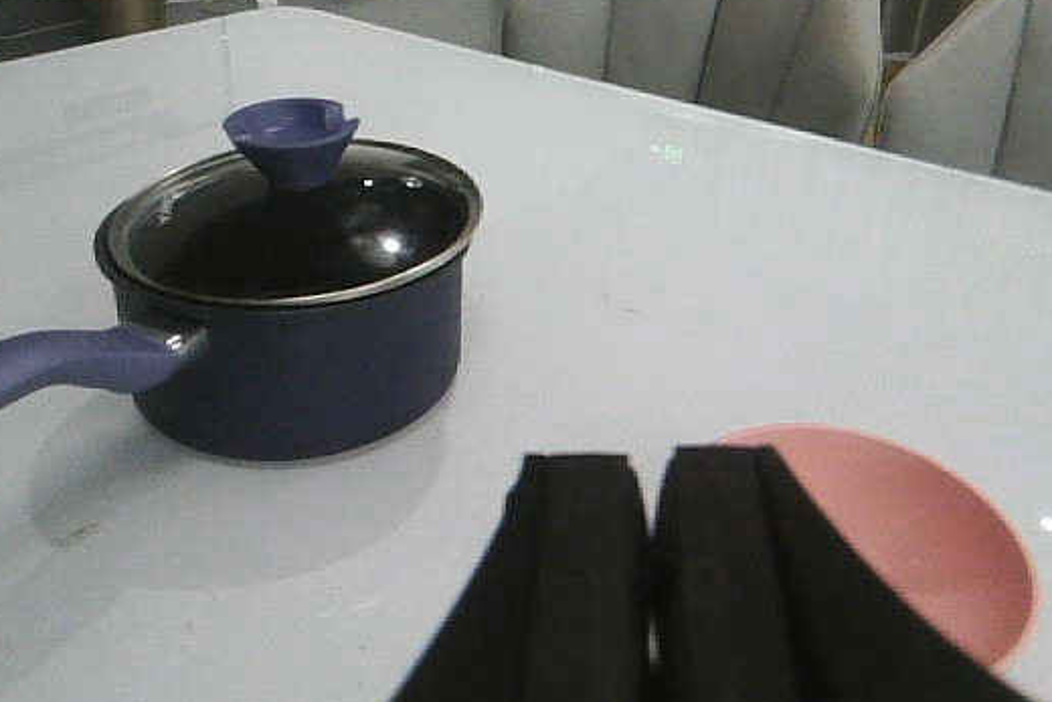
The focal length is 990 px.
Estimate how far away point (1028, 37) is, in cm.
108.5
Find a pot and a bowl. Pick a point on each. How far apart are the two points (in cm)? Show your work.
Pot: pixel (312, 369), depth ≈ 42.4 cm
Bowl: pixel (917, 539), depth ≈ 39.7 cm
Difference in the image plane ≈ 25.7 cm
Depth difference = 42.4 - 39.7 = 2.7 cm
Total distance = √(difference in the image plane² + depth difference²) = √(25.7² + 2.7²) = 25.8 cm
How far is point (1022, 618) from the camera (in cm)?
34.7
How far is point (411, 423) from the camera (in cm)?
49.3
